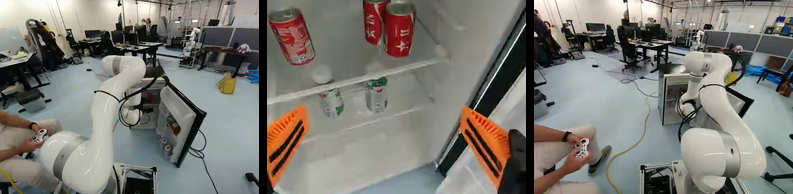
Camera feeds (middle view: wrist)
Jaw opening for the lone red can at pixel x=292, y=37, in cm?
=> about 5.8 centimetres
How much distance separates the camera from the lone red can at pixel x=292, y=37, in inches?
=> about 13.8 inches
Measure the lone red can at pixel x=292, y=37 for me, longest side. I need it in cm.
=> about 10.6 centimetres
